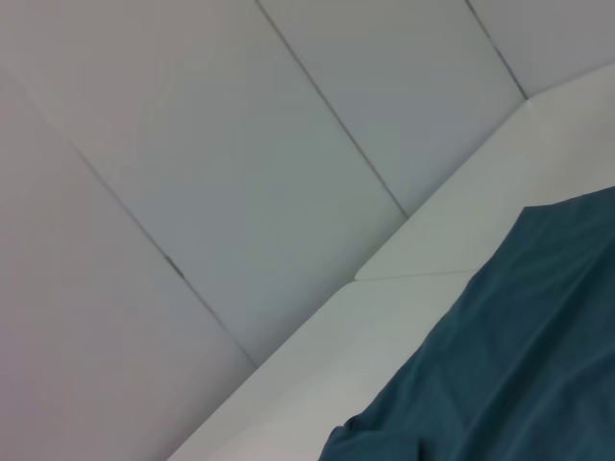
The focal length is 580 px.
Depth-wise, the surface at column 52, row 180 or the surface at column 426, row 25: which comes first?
the surface at column 52, row 180
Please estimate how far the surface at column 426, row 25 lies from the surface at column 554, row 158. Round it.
44 centimeters
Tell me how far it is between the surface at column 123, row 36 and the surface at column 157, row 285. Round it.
41 centimeters
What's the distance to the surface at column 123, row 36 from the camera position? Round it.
95 centimeters
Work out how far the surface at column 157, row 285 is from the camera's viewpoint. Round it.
94 centimeters
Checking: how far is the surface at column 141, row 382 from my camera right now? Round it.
92 centimeters
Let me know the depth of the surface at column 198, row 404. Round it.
95 centimeters
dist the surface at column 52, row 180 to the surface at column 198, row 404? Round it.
42 centimeters
